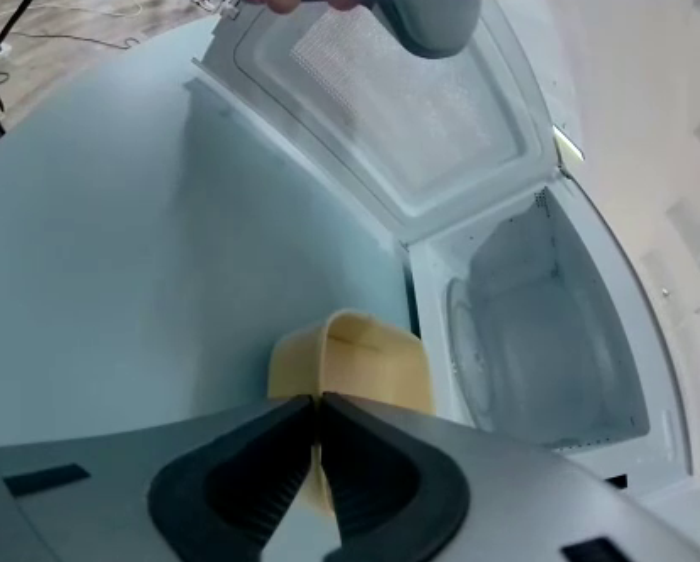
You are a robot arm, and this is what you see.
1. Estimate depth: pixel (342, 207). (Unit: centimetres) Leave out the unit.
31.2
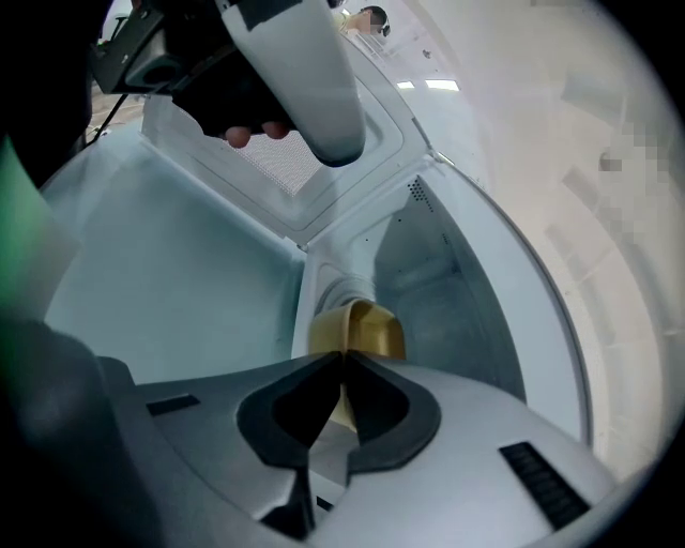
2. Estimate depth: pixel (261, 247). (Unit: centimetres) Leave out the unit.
23.3
